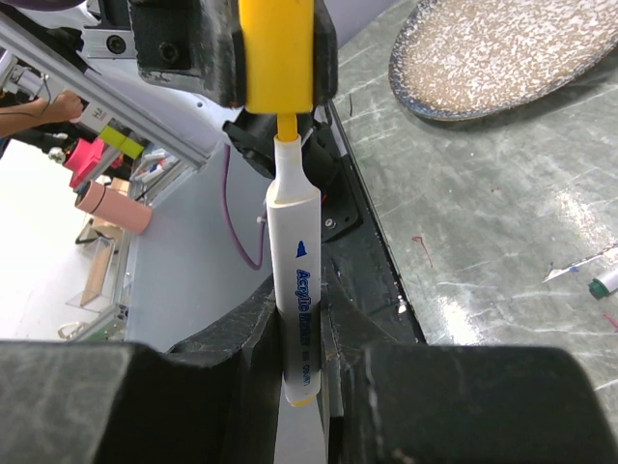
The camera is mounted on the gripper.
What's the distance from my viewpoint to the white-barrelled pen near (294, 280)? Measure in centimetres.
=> around 10.2 centimetres
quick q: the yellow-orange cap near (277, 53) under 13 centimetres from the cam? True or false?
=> true
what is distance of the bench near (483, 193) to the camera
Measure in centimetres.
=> around 36.0 centimetres
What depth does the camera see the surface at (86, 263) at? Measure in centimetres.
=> around 236.0 centimetres
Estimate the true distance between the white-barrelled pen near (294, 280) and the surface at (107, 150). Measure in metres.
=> around 1.314 metres
